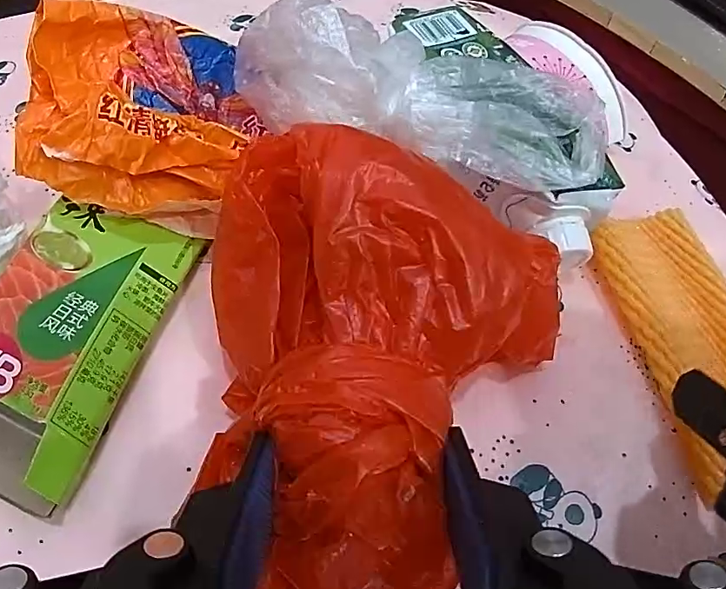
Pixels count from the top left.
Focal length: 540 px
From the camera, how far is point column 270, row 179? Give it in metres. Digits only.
0.135

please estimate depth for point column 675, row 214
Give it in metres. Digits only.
0.224

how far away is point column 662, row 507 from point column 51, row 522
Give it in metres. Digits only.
0.197

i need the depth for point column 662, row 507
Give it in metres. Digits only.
0.156

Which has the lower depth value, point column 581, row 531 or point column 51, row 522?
point column 51, row 522

